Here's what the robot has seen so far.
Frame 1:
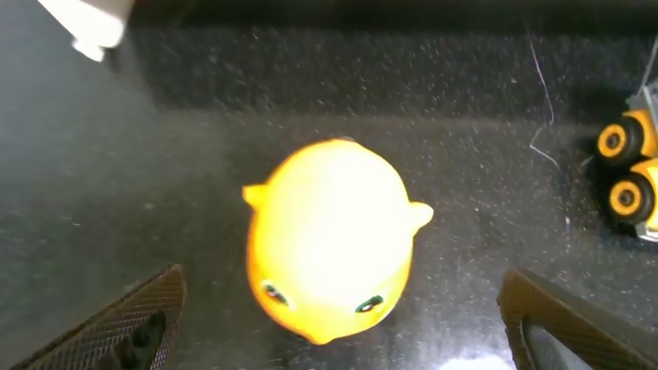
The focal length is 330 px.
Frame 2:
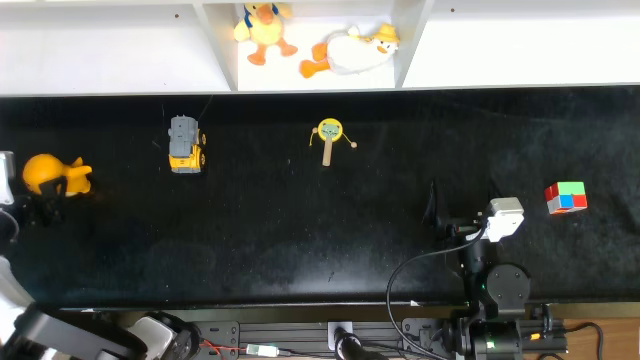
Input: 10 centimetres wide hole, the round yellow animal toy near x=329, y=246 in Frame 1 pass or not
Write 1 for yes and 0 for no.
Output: 1
